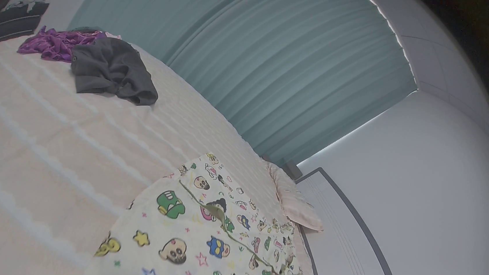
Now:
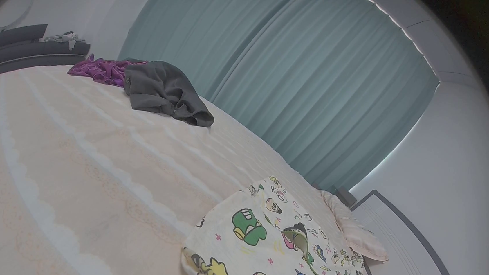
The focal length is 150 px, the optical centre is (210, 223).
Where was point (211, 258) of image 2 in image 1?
[137, 231]
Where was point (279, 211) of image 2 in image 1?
[207, 188]
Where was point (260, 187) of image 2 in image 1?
[192, 166]
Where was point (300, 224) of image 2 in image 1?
[222, 200]
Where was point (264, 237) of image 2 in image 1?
[183, 212]
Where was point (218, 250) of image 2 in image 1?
[143, 224]
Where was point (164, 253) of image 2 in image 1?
[104, 230]
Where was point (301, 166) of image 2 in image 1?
[254, 137]
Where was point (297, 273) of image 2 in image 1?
[211, 238]
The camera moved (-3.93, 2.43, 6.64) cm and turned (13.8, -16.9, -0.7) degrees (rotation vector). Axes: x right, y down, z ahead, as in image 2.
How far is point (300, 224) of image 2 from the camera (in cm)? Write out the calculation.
In image 1: (222, 200)
Lens distortion: too large to triangulate
Depth ≈ 24.6 cm
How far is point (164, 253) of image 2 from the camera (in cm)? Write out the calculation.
In image 1: (104, 230)
Lens distortion: too large to triangulate
Depth ≈ 10.8 cm
